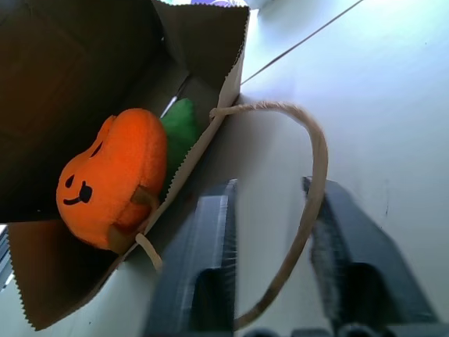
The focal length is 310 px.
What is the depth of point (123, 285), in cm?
24.3
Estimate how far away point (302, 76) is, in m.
0.224
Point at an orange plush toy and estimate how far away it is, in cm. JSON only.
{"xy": [110, 184], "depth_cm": 19.4}
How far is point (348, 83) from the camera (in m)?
0.183
